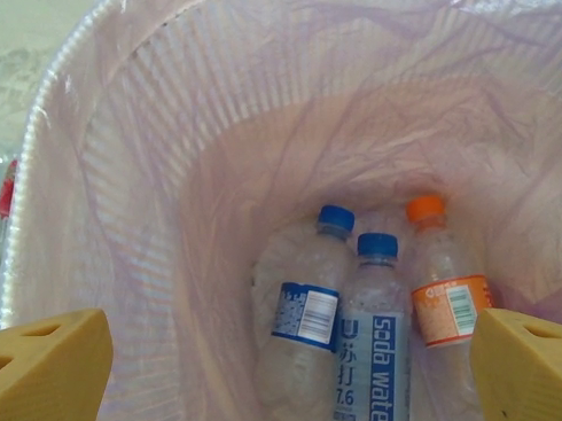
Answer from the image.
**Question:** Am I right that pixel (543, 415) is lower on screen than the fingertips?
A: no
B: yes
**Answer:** B

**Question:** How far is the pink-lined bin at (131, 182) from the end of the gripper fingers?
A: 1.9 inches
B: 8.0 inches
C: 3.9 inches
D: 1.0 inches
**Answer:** C

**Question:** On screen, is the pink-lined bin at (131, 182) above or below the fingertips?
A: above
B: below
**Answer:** A

